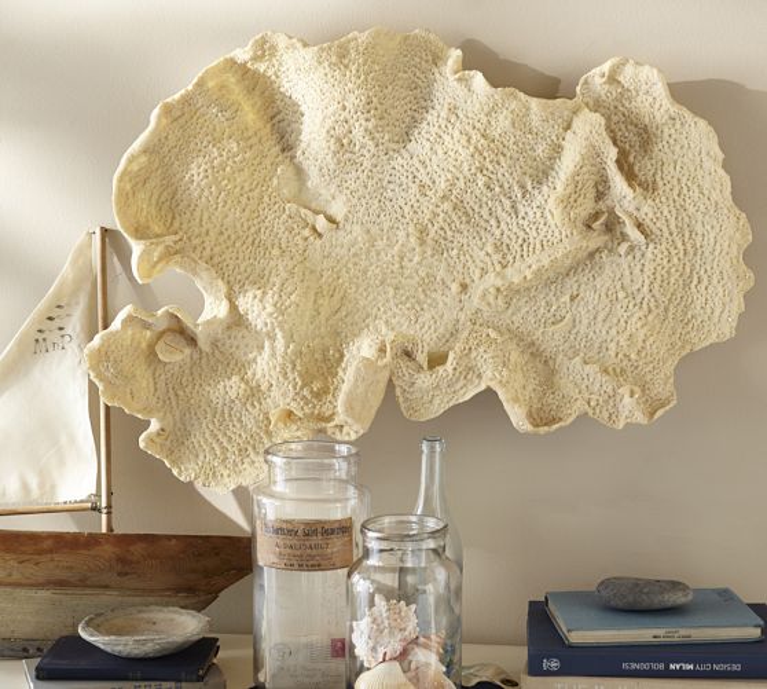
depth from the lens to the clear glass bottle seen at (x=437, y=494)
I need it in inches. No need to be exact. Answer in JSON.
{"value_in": 74}

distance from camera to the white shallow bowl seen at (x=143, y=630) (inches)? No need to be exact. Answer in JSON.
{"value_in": 74}

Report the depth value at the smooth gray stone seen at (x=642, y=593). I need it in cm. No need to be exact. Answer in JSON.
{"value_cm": 182}

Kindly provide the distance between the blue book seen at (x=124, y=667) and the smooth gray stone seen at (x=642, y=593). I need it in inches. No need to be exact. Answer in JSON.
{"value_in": 22}

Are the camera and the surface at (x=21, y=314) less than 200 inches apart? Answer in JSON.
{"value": true}

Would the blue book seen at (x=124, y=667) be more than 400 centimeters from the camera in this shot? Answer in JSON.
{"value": false}

